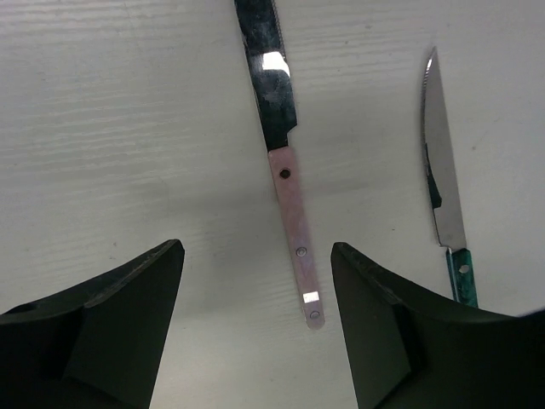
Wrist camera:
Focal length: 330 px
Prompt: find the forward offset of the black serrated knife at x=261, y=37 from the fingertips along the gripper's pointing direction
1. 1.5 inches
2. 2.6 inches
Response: 2

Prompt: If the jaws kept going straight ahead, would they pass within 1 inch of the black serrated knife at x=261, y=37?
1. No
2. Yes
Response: 1

